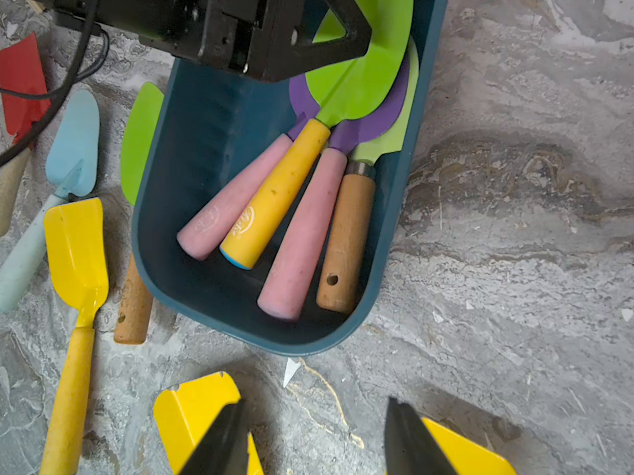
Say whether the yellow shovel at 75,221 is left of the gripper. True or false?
True.

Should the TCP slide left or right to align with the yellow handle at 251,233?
Left.

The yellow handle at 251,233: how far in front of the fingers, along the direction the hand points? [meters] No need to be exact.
~0.15 m.

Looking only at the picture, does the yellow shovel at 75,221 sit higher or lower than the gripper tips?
Higher.

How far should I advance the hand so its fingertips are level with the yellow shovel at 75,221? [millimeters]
~226 mm.

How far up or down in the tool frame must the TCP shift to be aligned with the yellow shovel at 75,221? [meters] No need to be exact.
Down: 0.07 m.

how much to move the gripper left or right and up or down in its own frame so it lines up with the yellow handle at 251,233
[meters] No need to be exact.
Left: 0.04 m / down: 0.04 m.

